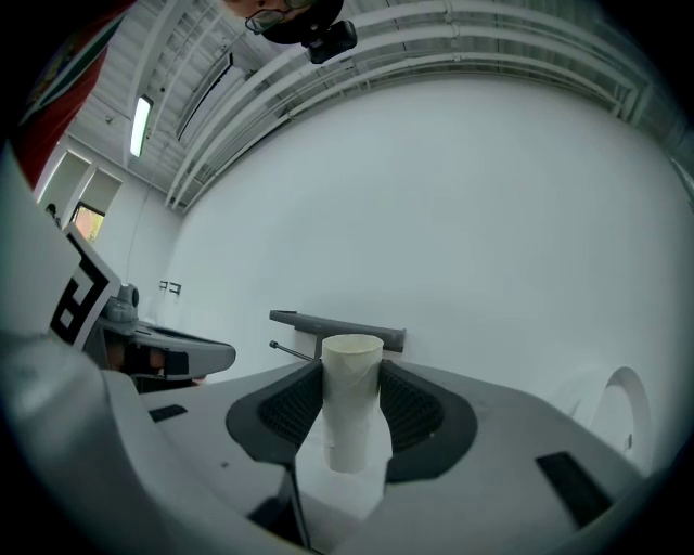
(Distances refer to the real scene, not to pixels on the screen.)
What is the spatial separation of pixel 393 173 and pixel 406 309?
16.73 inches

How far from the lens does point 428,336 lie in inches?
11.75

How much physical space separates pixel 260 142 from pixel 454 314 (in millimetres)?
2118

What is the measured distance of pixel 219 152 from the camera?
4.481ft

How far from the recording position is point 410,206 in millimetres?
410

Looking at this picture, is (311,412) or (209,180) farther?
(209,180)

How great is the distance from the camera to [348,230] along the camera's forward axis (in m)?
0.470

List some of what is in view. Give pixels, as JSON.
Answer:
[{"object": "holder", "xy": [337, 324]}]

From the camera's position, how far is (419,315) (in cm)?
31.6

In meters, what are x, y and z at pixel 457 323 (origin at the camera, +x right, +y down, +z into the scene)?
(0.211, 0.093, 0.282)

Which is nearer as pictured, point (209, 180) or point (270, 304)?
point (270, 304)

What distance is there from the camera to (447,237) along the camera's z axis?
338mm

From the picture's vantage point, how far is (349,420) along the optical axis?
9.6cm

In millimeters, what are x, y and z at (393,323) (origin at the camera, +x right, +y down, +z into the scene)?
(93, 100, 334)

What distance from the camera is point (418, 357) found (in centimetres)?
29.7

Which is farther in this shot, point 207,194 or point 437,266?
point 207,194

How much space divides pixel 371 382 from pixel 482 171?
22.90 inches

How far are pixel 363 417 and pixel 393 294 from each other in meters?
0.278
